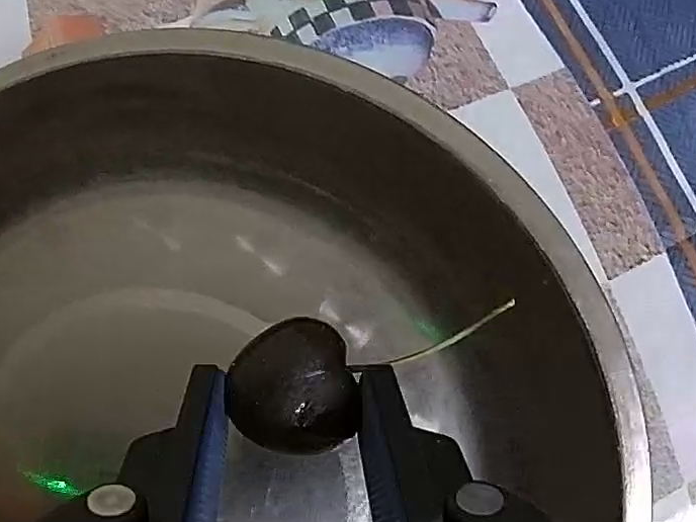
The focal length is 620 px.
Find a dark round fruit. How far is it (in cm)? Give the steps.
Position in the image: (290, 385)
Endpoints: (293, 319), (293, 453)
Size in pixels = 453 - 319 = 134 px
True size: about 2.7 cm
Distance from the camera = focal length * true size / size in pixels = 620 * 2.7 / 134 = 12.5 cm
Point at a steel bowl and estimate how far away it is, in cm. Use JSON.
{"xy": [111, 211], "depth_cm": 17.2}
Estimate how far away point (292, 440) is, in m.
0.119
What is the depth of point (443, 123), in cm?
13.6
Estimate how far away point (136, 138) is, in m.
0.167
